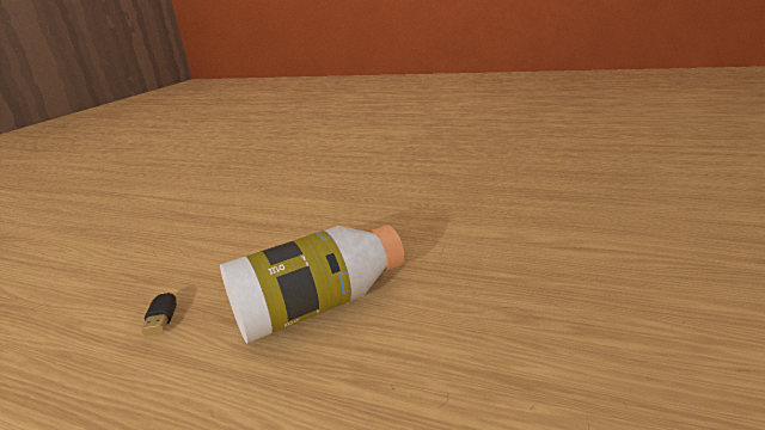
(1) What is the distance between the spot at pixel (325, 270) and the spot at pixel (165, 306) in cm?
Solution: 11.7 cm
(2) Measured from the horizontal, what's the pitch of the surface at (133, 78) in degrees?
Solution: 90°
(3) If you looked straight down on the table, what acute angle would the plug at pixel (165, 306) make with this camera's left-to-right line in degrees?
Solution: 81°
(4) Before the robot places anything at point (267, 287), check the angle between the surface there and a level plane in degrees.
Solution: 52°
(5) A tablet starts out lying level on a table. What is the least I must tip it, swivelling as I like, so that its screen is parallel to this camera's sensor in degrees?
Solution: 64°
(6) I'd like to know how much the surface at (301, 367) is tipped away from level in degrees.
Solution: 0°
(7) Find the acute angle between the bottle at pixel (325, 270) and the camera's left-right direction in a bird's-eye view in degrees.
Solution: 30°
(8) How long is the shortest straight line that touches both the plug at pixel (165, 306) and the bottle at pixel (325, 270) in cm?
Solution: 4.1 cm
